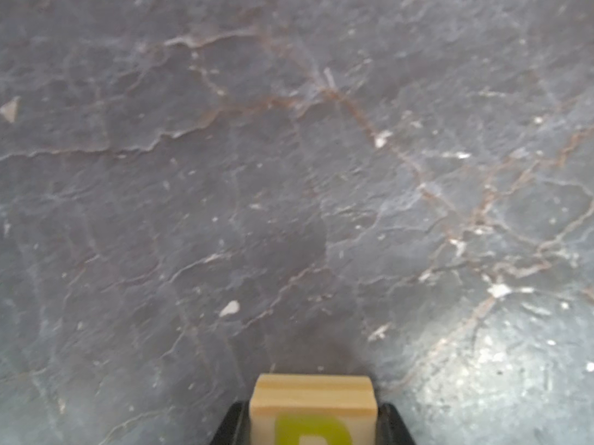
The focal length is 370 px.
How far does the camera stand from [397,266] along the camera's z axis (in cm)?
9.5

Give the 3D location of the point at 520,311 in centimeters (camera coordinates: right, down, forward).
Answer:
(5.9, 2.2, 9.4)

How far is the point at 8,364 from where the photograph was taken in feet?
0.34

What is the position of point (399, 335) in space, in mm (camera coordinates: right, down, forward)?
(27, 28, 96)

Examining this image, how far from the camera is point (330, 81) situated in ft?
0.30

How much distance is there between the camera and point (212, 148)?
0.10 meters

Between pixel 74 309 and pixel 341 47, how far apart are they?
0.313ft

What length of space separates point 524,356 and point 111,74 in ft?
0.42

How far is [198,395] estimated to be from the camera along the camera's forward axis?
101 millimetres

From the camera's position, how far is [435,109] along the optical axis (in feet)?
0.30

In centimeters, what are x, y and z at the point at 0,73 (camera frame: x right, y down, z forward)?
(-7.6, -3.6, 9.7)

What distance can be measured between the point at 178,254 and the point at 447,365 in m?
0.08

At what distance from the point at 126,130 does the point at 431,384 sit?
0.334 feet

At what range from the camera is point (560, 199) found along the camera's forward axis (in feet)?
0.30

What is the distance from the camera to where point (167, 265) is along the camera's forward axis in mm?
98

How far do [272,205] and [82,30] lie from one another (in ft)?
0.21

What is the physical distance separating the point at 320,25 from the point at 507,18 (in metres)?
0.05

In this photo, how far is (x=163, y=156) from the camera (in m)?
0.10
